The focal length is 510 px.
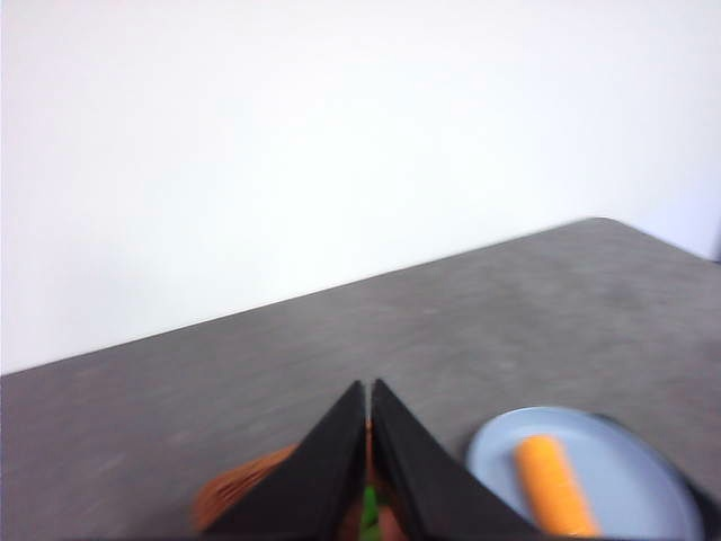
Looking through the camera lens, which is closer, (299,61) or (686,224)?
(299,61)

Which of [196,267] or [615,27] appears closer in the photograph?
[196,267]

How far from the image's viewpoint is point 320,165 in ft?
2.367

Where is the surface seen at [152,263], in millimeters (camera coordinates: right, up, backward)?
(-279, 10, -663)

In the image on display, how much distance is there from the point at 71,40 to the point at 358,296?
1.650 feet

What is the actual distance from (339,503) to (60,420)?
0.612 meters

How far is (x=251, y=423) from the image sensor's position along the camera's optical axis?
584mm

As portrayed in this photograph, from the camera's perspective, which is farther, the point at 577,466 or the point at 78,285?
the point at 78,285

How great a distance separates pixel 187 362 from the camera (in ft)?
2.197

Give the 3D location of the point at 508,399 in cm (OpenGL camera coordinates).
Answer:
(17.4, -16.0, -63.7)

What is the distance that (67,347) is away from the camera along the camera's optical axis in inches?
25.97

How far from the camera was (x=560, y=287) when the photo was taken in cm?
87.6

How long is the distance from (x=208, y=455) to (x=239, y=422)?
52 mm

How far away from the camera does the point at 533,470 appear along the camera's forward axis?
0.498m

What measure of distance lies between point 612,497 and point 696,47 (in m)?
0.935

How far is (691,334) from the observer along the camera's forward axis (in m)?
0.773

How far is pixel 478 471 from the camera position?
522mm
